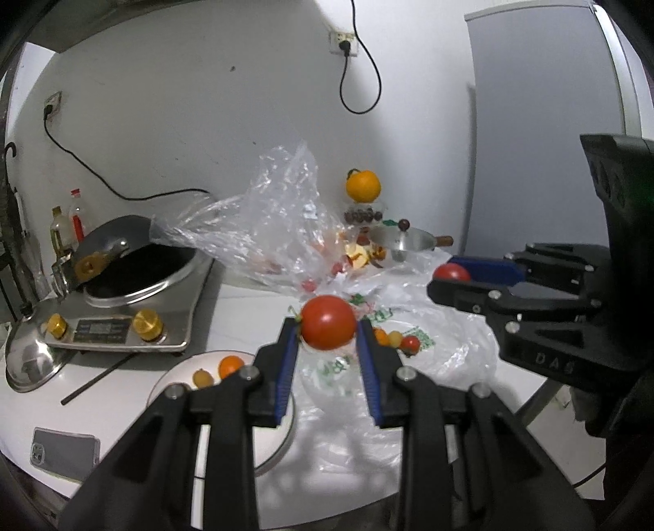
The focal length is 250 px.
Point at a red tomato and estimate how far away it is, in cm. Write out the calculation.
Pixel: (328, 325)
Edge pixels: (300, 323), (356, 321)
Size in the image = sqrt((356 - 300)**2 + (323 - 321)**2) = 56 px
Physical size ~ 2.6 cm
Distance = focal length * physical size / size in the image = 250 * 2.6 / 56 = 11.6 cm
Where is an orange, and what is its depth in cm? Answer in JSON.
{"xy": [362, 185], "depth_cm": 63.5}
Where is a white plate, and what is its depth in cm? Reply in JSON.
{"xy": [271, 443], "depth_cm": 20.0}
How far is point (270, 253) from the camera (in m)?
0.46
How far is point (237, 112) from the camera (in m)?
0.57
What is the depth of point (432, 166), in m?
0.82
